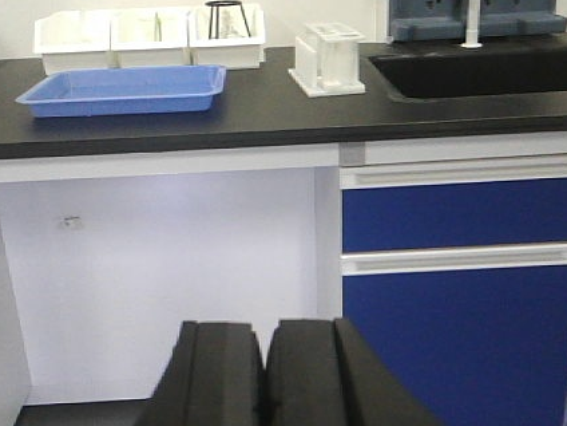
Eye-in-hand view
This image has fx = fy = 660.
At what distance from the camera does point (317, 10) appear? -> About 161.0 cm.
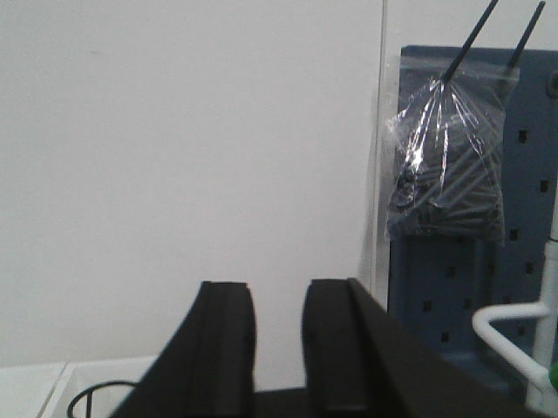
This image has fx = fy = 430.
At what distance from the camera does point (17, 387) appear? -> About 57.8 cm.
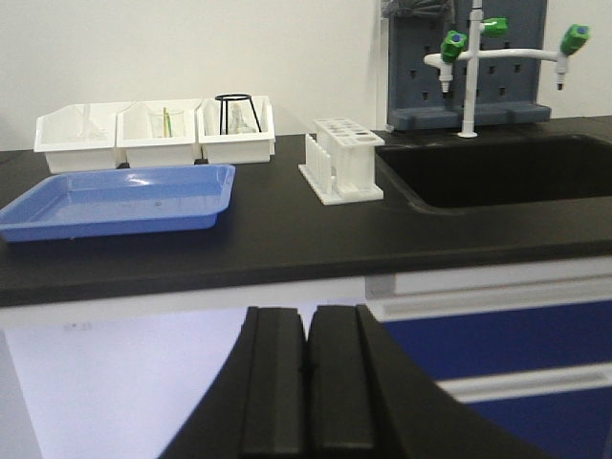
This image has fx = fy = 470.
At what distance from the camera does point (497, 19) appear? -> About 106.6 cm.
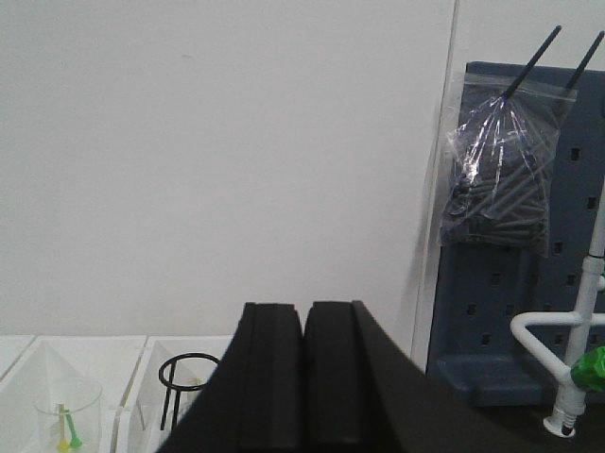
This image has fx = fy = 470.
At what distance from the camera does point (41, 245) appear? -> About 73.3 cm.
